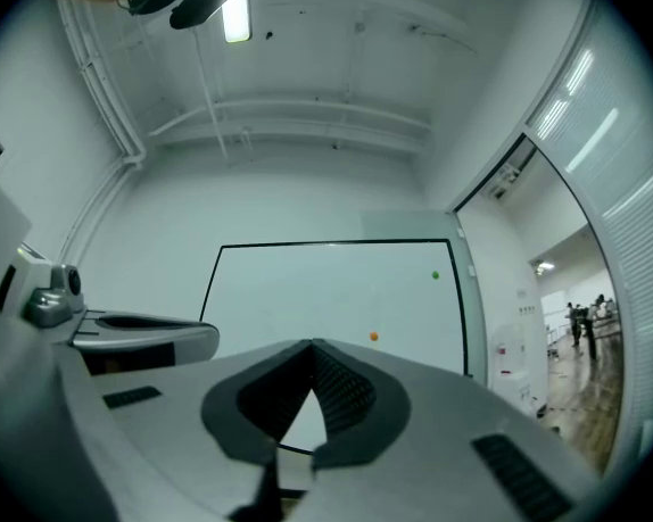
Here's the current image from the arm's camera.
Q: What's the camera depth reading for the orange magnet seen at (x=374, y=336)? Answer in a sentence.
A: That's 2.0 feet.
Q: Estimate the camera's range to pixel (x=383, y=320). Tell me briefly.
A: Maybe 2.0 feet.
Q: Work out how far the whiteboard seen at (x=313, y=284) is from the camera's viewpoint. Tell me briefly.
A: Depth: 2.3 feet.
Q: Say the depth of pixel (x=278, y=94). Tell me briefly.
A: 4.7 feet from the camera.
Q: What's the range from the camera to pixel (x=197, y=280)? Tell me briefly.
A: Depth: 3.8 feet.
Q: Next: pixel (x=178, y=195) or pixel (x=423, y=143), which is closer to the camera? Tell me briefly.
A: Pixel (x=178, y=195), I think.
